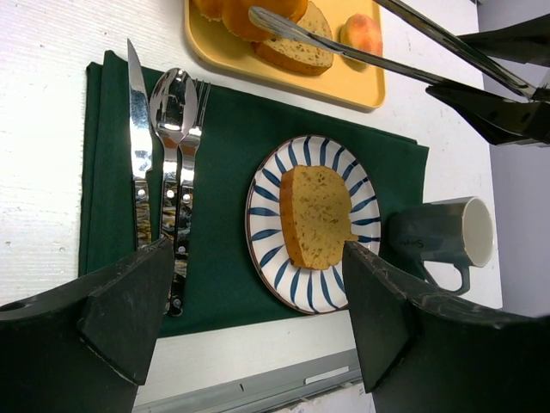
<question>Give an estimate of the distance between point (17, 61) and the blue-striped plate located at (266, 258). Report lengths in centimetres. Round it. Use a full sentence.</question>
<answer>The direct distance between point (17, 61) and the blue-striped plate located at (266, 258) works out to 27 cm.</answer>
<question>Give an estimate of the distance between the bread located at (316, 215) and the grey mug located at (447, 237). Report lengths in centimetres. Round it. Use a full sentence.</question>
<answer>The direct distance between the bread located at (316, 215) and the grey mug located at (447, 237) works out to 16 cm.</answer>
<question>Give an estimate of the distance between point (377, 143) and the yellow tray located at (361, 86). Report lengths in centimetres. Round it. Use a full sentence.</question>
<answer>The direct distance between point (377, 143) and the yellow tray located at (361, 86) works out to 9 cm.</answer>
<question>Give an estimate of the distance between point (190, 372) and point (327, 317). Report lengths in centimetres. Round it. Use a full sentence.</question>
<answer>The direct distance between point (190, 372) and point (327, 317) works out to 18 cm.</answer>
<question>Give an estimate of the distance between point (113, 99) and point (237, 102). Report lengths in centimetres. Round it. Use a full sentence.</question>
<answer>The direct distance between point (113, 99) and point (237, 102) works out to 12 cm.</answer>
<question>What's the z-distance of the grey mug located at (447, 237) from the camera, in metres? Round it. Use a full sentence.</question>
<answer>The grey mug located at (447, 237) is at a depth of 0.39 m.</answer>
